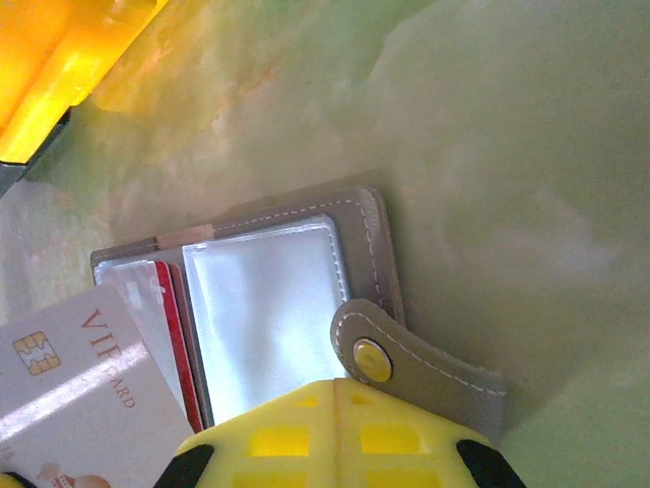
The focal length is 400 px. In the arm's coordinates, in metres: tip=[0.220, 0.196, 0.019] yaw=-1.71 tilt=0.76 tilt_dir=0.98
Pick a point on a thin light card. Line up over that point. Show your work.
Thin light card: at (71, 386)
Going straight down, the gripper lands at: (358, 385)
Error right in the picture ≈ -0.083 m
Error up in the picture ≈ -0.011 m
Picture right, in the arm's axes = (cos(yaw), sin(yaw)) = (cos(-1.71), sin(-1.71)) = (-0.139, -0.990)
Picture up, in the arm's axes = (-sin(yaw), cos(yaw)) = (0.990, -0.139)
Move = error right * picture right + error up * picture up = -0.083 * (-0.139, -0.990) + (-0.011) * (0.990, -0.139) = (0.001, 0.084) m
Target = tip + move = (0.220, 0.196) + (0.001, 0.084) = (0.221, 0.280) m
Length of the move = sqrt(0.001^2 + 0.084^2) = 0.084 m
Already lined up (within 0.02 m)? 0.084 >= 0.02, so no
